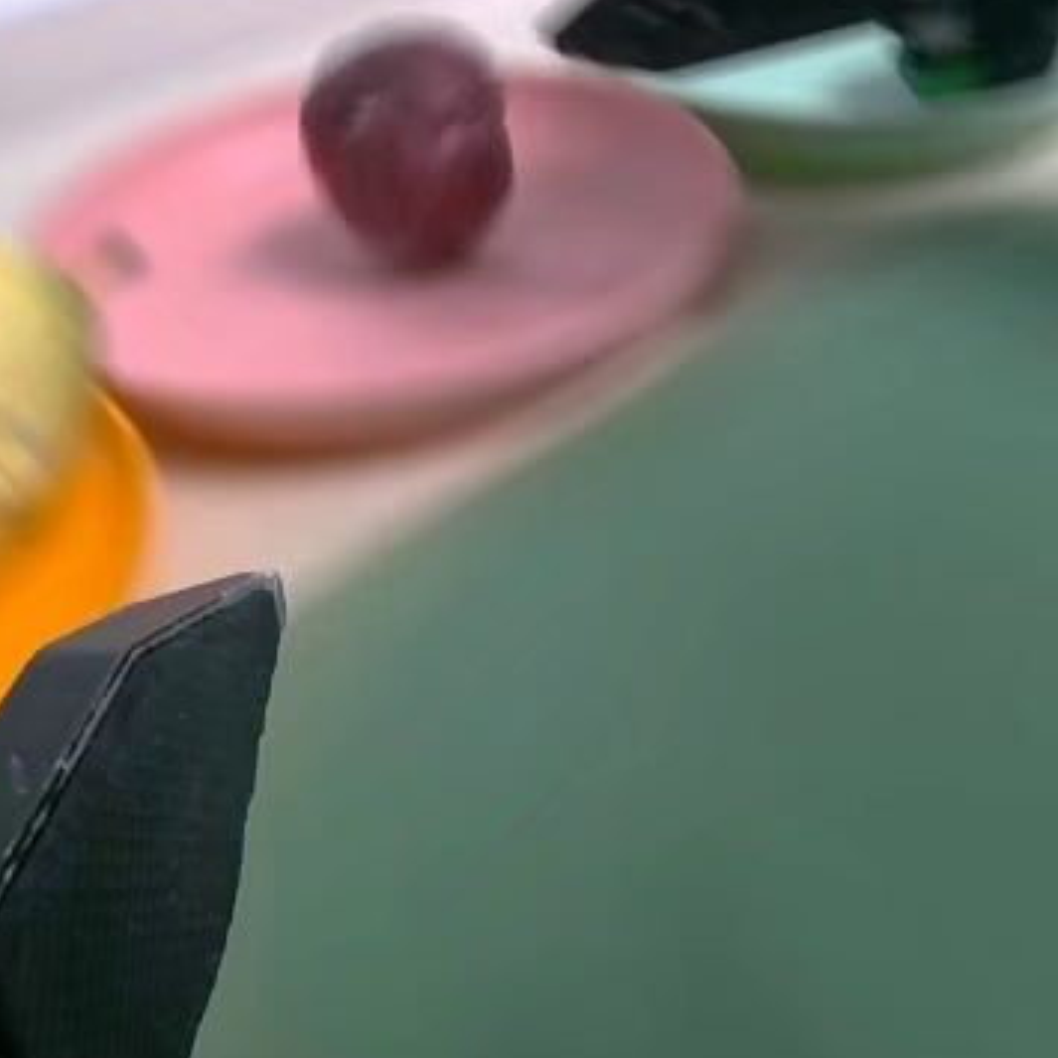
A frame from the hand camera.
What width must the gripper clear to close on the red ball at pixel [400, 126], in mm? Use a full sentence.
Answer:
The span of the red ball at pixel [400, 126] from edge to edge is 53 millimetres.
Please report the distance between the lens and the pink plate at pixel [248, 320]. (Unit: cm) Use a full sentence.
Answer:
Relative to the camera, the pink plate at pixel [248, 320] sits at a depth of 32 centimetres.
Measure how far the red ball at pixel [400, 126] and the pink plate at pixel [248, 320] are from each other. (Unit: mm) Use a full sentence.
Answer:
The estimated distance from the pink plate at pixel [248, 320] to the red ball at pixel [400, 126] is 67 millimetres.
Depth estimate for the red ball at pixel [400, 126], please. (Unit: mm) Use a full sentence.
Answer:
The red ball at pixel [400, 126] is at a depth of 302 millimetres.
